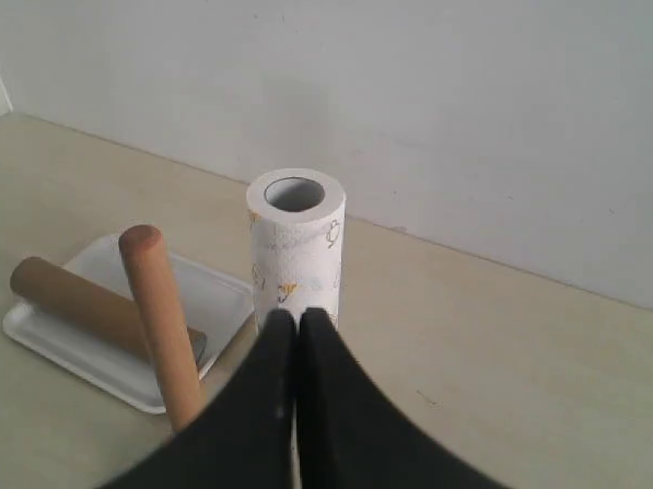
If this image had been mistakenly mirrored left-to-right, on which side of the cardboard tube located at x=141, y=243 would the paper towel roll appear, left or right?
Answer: left
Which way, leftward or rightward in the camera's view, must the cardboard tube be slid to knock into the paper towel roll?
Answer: rightward
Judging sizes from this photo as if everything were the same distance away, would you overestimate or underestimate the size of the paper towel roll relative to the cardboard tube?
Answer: underestimate
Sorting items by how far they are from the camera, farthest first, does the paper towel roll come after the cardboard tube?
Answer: no
